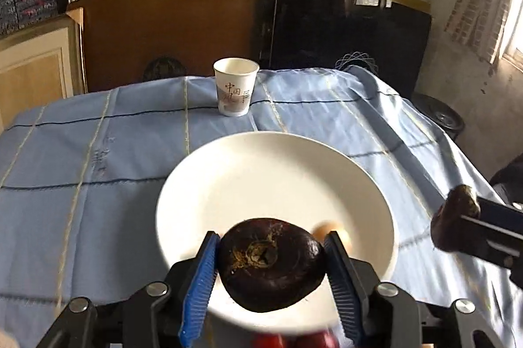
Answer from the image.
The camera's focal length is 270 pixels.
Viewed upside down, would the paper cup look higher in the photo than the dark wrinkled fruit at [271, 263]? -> no
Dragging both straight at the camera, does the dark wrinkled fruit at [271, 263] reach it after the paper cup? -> no
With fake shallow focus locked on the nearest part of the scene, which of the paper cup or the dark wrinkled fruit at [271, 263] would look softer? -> the paper cup
